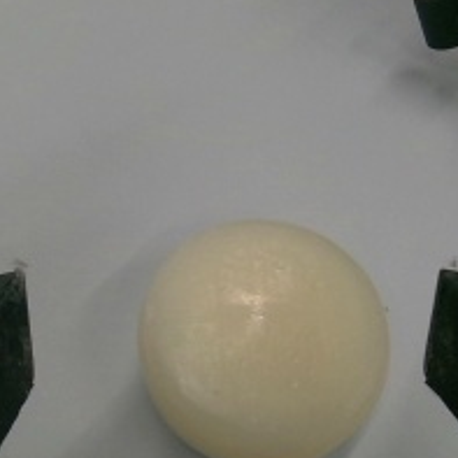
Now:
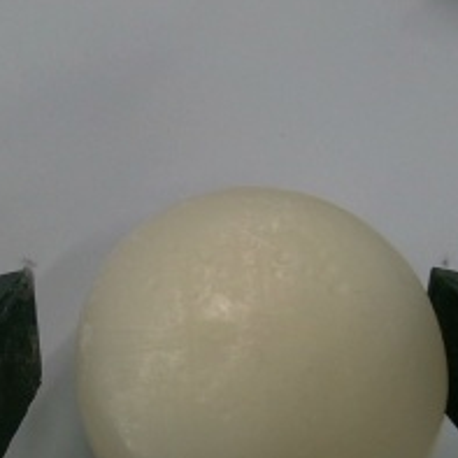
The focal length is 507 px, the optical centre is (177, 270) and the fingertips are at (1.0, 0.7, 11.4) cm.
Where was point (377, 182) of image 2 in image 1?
[347, 219]
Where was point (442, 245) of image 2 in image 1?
[397, 266]
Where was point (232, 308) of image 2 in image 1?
[248, 296]
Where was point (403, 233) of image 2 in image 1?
[367, 256]
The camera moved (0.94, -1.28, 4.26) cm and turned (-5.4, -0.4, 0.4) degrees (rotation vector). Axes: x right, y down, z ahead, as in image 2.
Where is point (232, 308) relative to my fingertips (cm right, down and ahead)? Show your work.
Same point in image 1: (248, 296)
Lens distortion: small
With the camera's turn undone = (248, 296) rotated by (5.4, 0.4, -0.4) degrees = (252, 248)
Shift in y = 248 - 308 = -60 px
Pixels from centre = 248 - 270 = -22 px
Depth = (focal length * move down - pixels from centre * move ahead) / shift = (507 * (-1.28) - (-22) * 4.26) / (-60) = (-648.96 - (-93.72)) / (-60) = -555.24 / (-60) = 9.3 cm
Right of the camera = (x - centre x) * depth / focal length = (232 - 177) * 9.3 / 507 = 1.0 cm
Down from the camera = (y - centre y) * depth / focal length = (308 - 270) * 9.3 / 507 = 0.7 cm
From the fingertips = (right, down, depth) - fingertips = (1.0, 0.7, 9.3) - (1.0, 0.7, 11.4) = (0.0, 0.0, -2.1) cm
Is that point where the fingertips would close? yes
